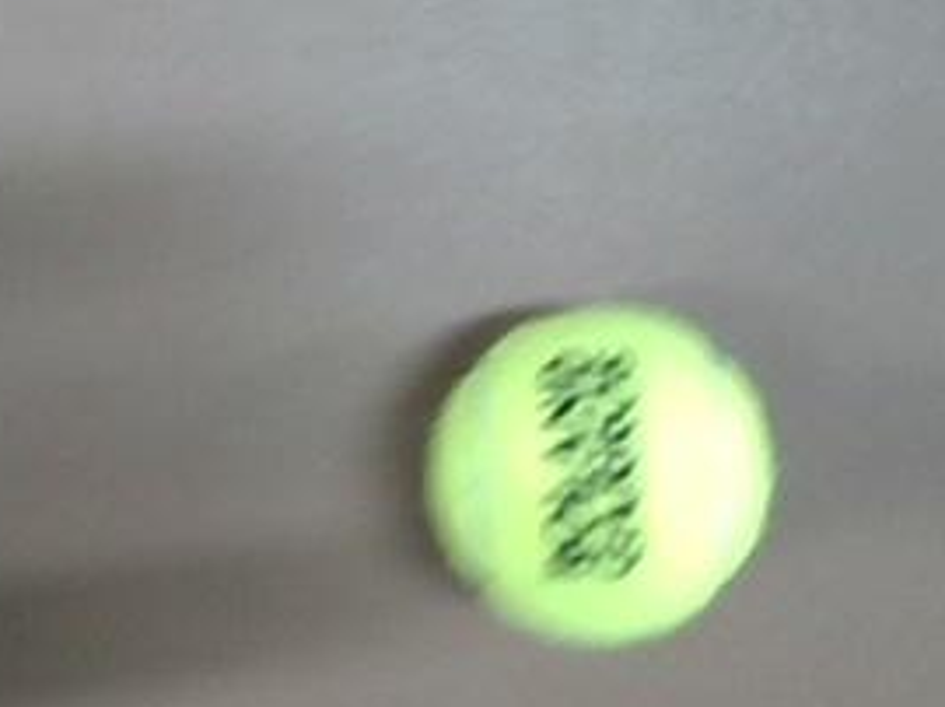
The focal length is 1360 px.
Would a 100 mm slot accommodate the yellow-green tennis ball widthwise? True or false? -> true
